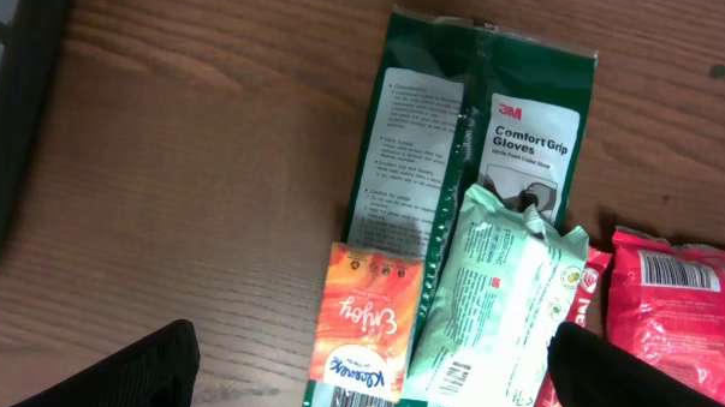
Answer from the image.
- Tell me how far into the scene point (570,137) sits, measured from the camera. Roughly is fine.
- 10 inches
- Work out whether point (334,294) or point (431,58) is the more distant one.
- Point (431,58)
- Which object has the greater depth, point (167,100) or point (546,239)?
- Point (167,100)
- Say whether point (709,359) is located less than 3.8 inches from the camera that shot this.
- No
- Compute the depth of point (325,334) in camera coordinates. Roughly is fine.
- 8 inches
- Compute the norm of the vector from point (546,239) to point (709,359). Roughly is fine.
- 4 inches
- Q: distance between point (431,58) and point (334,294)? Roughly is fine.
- 6 inches
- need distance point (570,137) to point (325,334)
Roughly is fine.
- 8 inches
